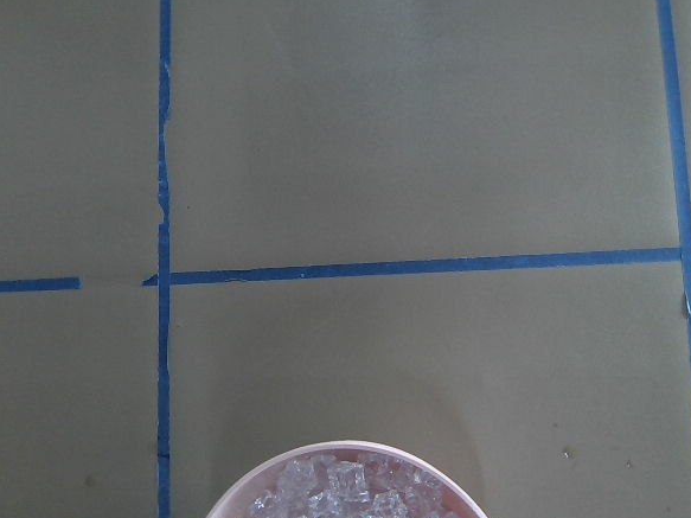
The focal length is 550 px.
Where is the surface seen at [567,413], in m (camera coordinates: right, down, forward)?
(0.164, 0.114, 0.400)

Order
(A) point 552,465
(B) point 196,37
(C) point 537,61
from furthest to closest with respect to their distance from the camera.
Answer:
(B) point 196,37
(C) point 537,61
(A) point 552,465

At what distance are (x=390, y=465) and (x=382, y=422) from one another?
53mm

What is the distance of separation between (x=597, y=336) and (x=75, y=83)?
473 millimetres

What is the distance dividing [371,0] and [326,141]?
0.404 ft

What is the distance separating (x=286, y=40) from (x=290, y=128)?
0.246ft

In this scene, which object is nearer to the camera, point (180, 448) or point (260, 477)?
point (260, 477)

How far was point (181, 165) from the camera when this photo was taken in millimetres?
456

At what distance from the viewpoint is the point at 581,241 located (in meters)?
0.41

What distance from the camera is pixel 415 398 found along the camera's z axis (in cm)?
41.5

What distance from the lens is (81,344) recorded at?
452mm

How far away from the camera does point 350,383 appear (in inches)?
16.63

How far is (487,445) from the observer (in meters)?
0.41

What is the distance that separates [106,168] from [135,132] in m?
0.04

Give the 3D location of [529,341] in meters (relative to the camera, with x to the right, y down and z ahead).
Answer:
(0.138, 0.062, 0.409)

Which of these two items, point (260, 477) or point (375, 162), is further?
point (375, 162)

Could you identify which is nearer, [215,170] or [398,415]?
[398,415]

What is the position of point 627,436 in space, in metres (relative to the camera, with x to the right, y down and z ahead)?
(0.206, 0.130, 0.394)

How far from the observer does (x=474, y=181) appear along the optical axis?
42.5 cm

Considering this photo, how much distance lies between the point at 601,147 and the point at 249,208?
279 millimetres

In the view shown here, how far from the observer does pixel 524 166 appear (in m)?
0.42

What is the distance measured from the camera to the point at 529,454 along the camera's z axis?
0.40 m

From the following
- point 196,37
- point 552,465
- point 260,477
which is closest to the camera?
point 260,477
